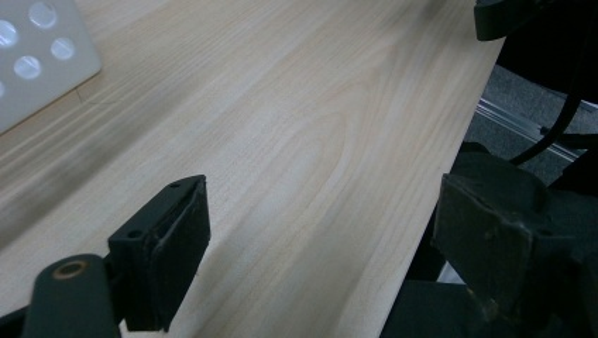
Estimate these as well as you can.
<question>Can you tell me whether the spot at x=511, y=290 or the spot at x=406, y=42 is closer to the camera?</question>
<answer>spot at x=511, y=290</answer>
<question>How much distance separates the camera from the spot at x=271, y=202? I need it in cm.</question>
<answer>13.3</answer>
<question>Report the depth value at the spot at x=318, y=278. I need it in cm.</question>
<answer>12.0</answer>
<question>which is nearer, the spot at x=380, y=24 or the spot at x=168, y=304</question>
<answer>spot at x=168, y=304</answer>
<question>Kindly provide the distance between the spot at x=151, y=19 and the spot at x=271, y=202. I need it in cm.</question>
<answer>13.2</answer>
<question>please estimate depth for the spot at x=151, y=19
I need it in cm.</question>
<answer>17.5</answer>
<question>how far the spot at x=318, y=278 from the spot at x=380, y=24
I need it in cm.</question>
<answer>17.5</answer>
